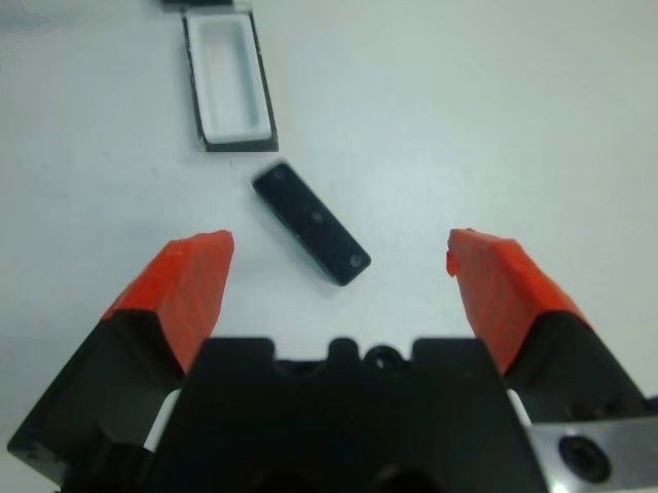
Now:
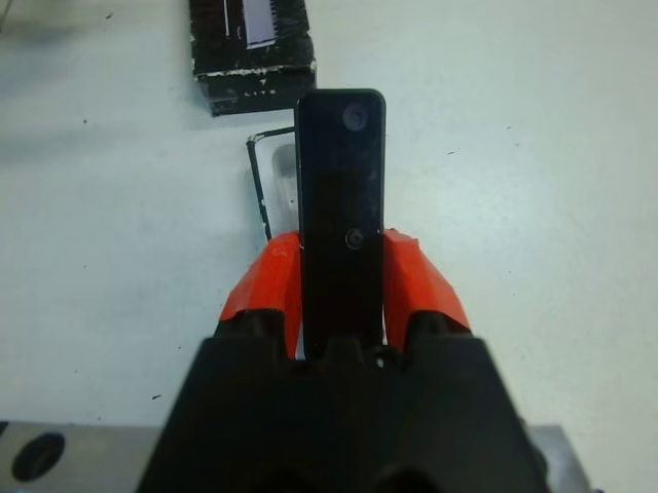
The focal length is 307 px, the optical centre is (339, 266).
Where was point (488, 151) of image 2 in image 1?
[350, 28]
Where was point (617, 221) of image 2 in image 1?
[433, 81]
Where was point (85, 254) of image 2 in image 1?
[63, 67]
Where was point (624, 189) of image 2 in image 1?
[442, 62]
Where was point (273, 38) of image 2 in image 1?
out of view
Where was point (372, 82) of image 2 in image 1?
out of view
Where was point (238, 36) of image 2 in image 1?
out of view
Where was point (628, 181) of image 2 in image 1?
[446, 57]
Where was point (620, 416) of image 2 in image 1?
[418, 197]
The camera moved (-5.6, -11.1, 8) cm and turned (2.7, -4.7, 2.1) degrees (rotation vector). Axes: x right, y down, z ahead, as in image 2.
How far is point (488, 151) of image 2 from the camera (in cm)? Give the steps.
Match in image 1: (350, 28)
Lens distortion: small
Corrected for the turn = (350, 28) rotated by (-2.7, 4.7, -2.1) degrees = (366, 49)
Parallax in x = 366 − 488 = -122 px
Pixels from centre = 366 − 339 = 27 px
Depth = (focal length × move right − pixels from centre × move ahead) ÷ parallax = (307 × (-5.6) − 27 × 8) ÷ (-122) = (-1719.2 − 216) ÷ (-122) = -1935.2 ÷ (-122) = 15.9 cm
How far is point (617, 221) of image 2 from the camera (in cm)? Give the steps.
Match in image 1: (433, 81)
Lens distortion: small
Corrected for the turn = (433, 81) rotated by (-2.7, 4.7, -2.1) degrees = (452, 92)
Parallax in x = 452 − 617 = -165 px
Pixels from centre = 452 − 339 = 113 px
Depth = (focal length × move right − pixels from centre × move ahead) ÷ parallax = (307 × (-5.6) − 113 × 8) ÷ (-165) = (-1719.2 − 904) ÷ (-165) = -2623.2 ÷ (-165) = 15.9 cm
